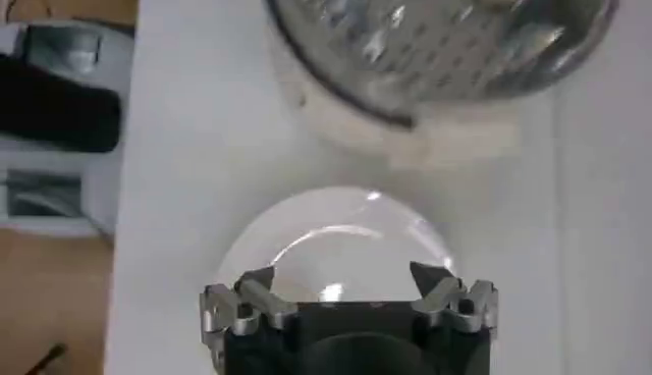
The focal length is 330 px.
relative depth point (179, 81) wrt point (352, 315):
0.286 m
greater camera distance (point (591, 287), point (107, 40)):
Point (107, 40)
camera-to-point (466, 141) distance:
0.249 m
distant one of point (427, 19), point (34, 46):
Point (34, 46)
estimated 3D distance, point (352, 315) to point (179, 81):
0.394 m
